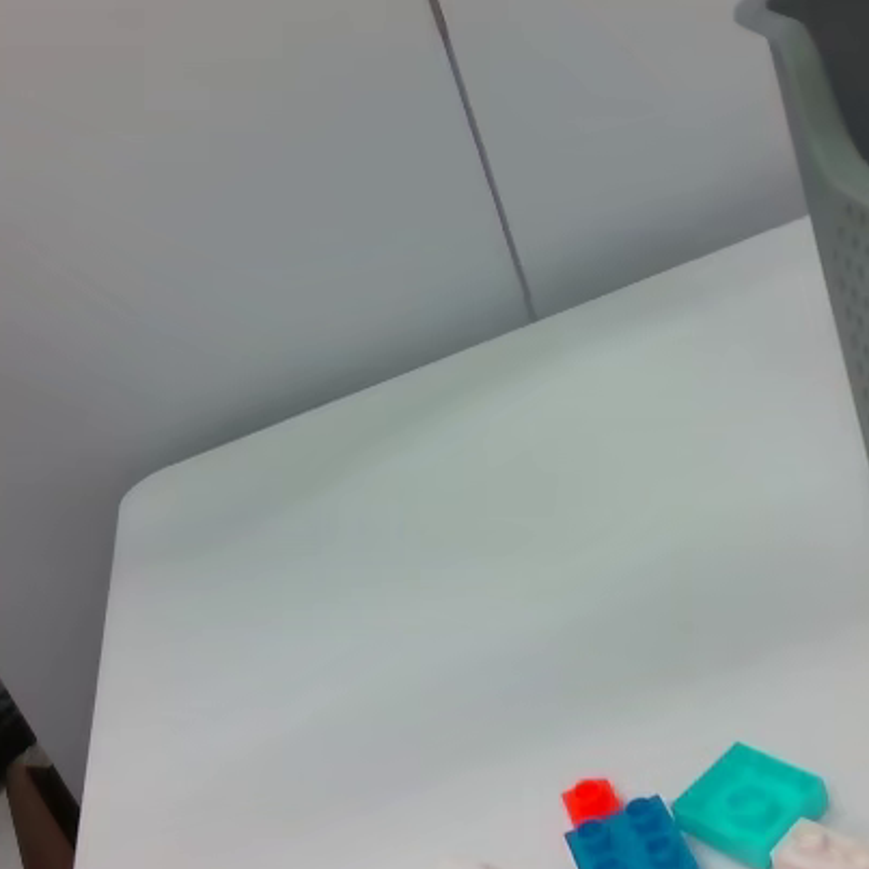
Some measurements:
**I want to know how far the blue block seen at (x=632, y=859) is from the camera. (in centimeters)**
It's about 37.8 cm away.

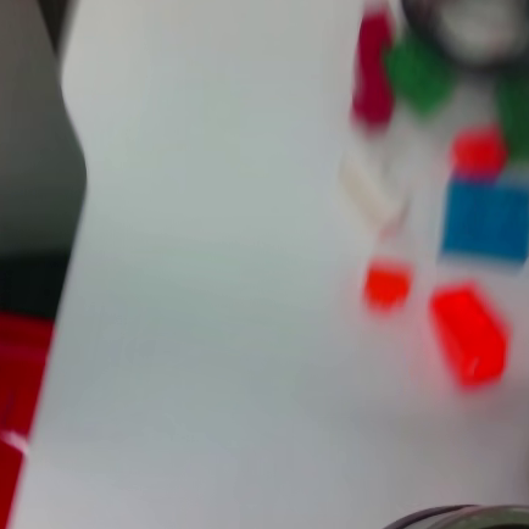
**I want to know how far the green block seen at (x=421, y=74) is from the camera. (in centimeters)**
It's about 30.4 cm away.

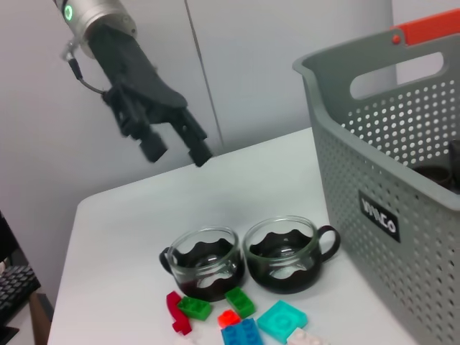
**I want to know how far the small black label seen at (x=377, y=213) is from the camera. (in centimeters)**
It's about 32.9 cm away.

